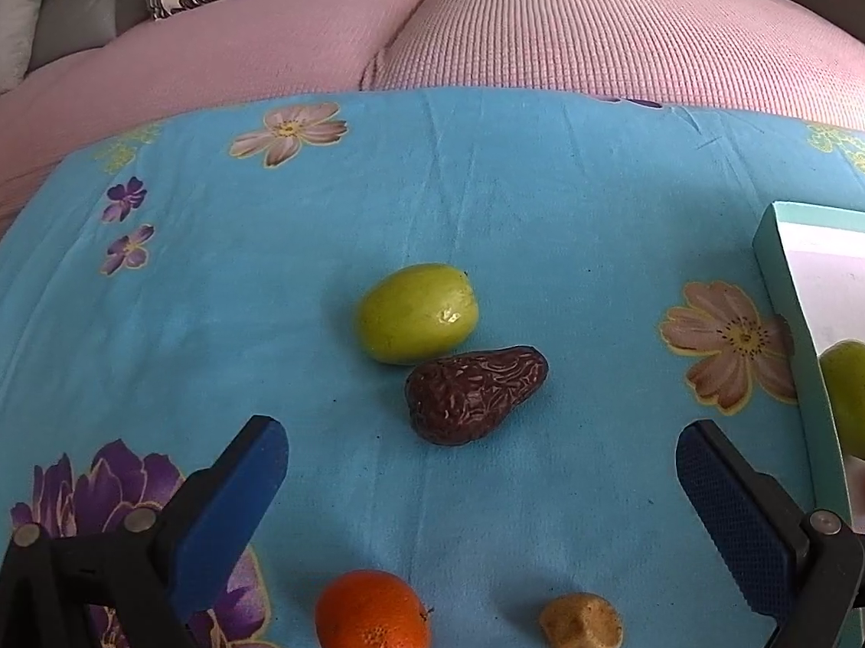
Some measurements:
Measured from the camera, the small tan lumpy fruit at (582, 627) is 11 cm away.
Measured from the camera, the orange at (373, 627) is 10 cm away.
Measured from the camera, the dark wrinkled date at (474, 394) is 16 cm away.
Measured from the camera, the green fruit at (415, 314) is 18 cm away.
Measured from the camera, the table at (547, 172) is 26 cm away.
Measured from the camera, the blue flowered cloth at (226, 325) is 20 cm away.
